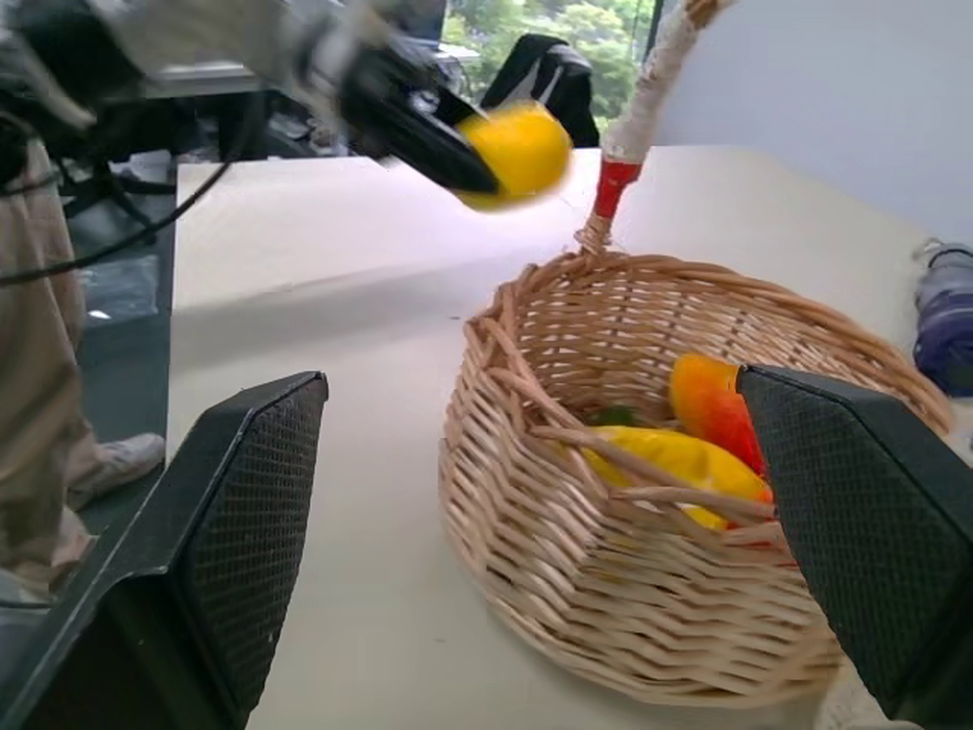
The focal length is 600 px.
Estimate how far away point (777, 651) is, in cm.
18.5
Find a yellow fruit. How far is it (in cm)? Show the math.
Pixel: (522, 143)
Edge pixels: (499, 109), (522, 201)
Size in the image = √((522 − 499)² + (201 − 109)²) = 95 px
Real size ≈ 4.7 cm
Distance = focal length × real size ÷ size in the image = 600 × 4.7 ÷ 95 = 29.7 cm
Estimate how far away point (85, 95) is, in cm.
30.0
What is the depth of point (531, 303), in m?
0.280
